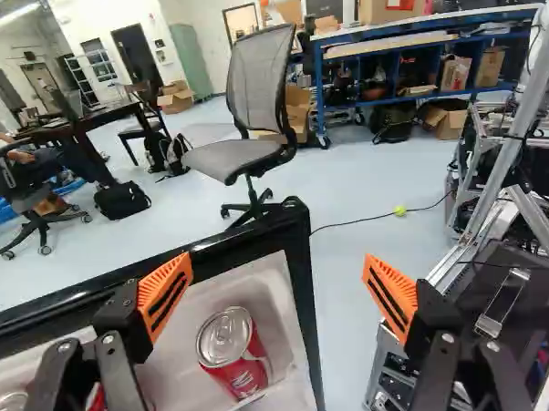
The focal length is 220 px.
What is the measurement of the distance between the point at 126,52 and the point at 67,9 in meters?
1.42

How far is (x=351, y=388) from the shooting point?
0.71 metres

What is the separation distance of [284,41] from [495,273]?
1112mm

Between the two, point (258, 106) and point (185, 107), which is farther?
point (185, 107)

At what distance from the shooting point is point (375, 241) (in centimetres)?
121.7

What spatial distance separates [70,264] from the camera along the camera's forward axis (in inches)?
58.92

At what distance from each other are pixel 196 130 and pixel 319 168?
282.9cm

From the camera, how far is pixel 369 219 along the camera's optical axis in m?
1.37

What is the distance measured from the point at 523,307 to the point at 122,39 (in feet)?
25.46

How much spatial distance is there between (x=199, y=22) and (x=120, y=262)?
6.79 metres

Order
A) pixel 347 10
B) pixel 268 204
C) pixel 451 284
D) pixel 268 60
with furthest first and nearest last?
pixel 347 10, pixel 268 204, pixel 268 60, pixel 451 284

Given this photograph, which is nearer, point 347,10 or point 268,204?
point 268,204

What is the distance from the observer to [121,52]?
550.1cm

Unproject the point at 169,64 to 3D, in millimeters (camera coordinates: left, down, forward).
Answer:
(2729, -3661, 5720)

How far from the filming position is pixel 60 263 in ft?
5.00

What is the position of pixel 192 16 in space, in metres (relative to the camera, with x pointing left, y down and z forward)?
(2.109, -4.877, 5.685)

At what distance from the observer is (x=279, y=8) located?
13.419 ft

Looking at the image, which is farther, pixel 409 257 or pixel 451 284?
pixel 409 257

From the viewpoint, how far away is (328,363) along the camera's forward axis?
0.78 meters

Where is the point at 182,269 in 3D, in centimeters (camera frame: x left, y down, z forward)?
(6.9, 4.9, 16.5)

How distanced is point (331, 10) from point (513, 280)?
6.86m

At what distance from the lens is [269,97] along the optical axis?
1.10m

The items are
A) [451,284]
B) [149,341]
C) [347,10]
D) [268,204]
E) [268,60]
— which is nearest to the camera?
[149,341]
